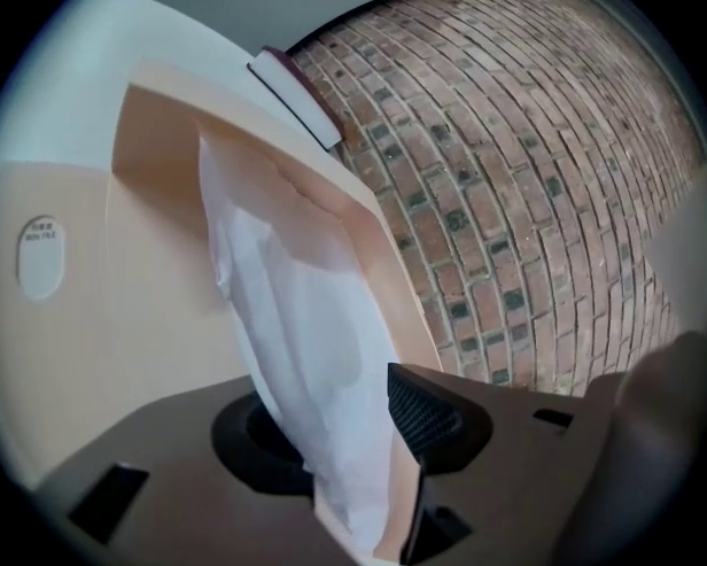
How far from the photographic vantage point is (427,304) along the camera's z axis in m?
0.381

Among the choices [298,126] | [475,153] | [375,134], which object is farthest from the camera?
[375,134]

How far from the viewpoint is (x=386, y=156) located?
1.161ft

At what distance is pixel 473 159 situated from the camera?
0.922ft

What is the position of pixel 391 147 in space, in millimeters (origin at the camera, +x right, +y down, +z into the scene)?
(90, -322, 344)

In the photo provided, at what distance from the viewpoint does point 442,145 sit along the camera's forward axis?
0.300 m

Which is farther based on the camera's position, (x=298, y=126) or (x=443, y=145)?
(x=443, y=145)

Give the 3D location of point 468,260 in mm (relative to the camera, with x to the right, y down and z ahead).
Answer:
(246, -49, 328)

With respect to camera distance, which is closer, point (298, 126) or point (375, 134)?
point (298, 126)

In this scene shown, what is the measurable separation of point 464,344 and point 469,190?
0.352 meters

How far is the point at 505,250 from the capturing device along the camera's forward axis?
0.292m

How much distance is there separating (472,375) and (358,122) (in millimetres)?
723

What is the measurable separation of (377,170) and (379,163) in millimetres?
18

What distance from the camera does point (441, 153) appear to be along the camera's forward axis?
30.6 centimetres

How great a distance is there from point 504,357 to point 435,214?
38.2 centimetres

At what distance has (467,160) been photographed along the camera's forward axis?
0.941ft

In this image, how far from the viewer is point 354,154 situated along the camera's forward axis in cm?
38.2
